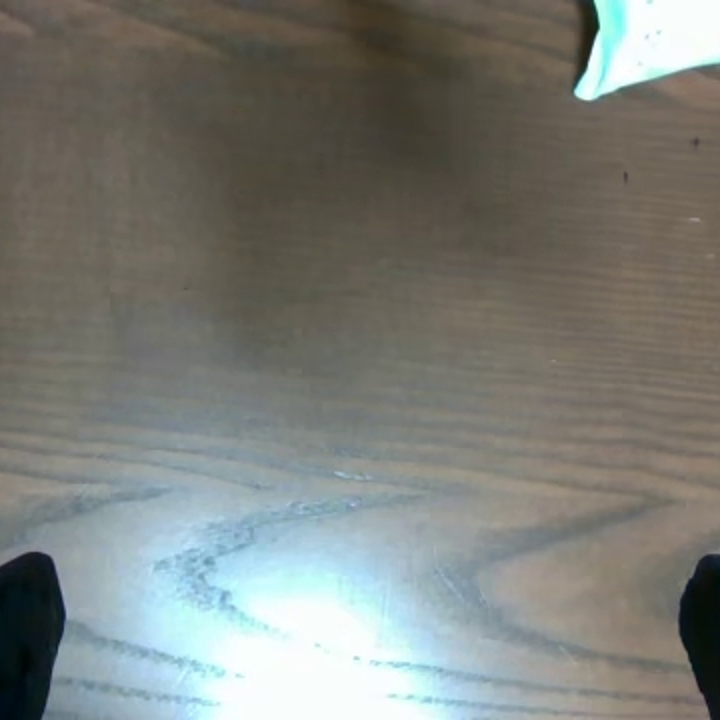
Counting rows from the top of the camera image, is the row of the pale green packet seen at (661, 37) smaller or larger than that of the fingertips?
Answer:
The row number is smaller for the pale green packet seen at (661, 37).
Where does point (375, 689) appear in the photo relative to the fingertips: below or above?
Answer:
Point (375, 689) appears below the fingertips in the photo.
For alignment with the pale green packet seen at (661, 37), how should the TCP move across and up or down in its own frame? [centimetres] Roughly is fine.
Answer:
The sideways and vertical offset from the gripper's axis to the pale green packet seen at (661, 37) is 13 centimetres to the right and 8 centimetres up.
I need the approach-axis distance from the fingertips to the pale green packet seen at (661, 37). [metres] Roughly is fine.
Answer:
About 0.25 metres.
